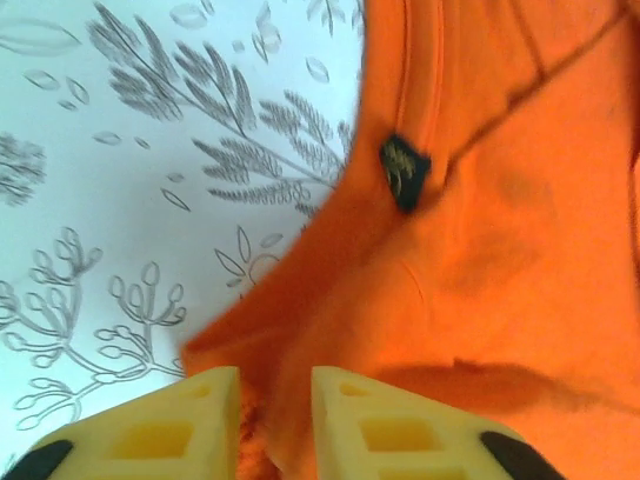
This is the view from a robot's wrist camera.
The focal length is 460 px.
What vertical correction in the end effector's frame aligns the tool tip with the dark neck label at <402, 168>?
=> The gripper should go 2.9 centimeters up.
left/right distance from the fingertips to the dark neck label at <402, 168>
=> That's 3.6 centimeters right.
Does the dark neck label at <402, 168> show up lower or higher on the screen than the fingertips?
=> In the camera image, the dark neck label at <402, 168> appears higher than the fingertips.
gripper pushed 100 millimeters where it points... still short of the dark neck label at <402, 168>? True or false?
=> false
